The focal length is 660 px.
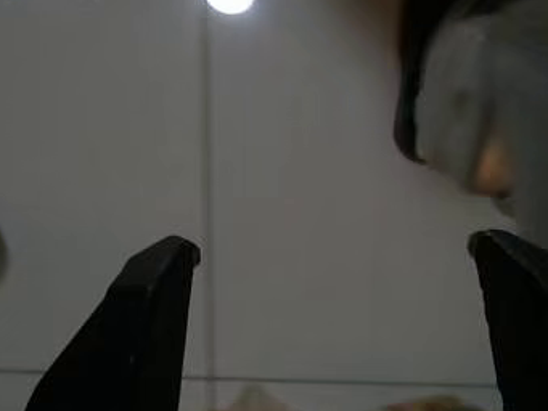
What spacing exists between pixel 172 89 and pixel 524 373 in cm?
57.2

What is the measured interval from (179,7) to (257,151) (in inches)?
6.36

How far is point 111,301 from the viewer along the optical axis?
0.276 ft

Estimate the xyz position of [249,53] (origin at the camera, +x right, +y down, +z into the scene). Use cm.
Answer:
(-2.3, -14.7, 60.8)

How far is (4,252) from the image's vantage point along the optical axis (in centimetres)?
69.5

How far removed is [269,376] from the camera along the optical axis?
747 millimetres

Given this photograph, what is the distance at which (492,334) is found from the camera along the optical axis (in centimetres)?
10.5

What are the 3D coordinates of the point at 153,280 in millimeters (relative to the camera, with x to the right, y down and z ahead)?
(-16, 10, 86)

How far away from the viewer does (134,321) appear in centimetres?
8.0

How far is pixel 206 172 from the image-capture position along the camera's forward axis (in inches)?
26.00

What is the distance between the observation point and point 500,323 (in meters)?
0.100

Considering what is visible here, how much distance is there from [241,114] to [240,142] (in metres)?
0.029

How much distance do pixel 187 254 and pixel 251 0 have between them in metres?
0.521

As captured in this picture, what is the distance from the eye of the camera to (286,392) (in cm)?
75.2

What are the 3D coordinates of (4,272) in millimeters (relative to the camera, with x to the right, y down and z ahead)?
(-295, 72, 705)

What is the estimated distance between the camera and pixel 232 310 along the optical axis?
0.718 m
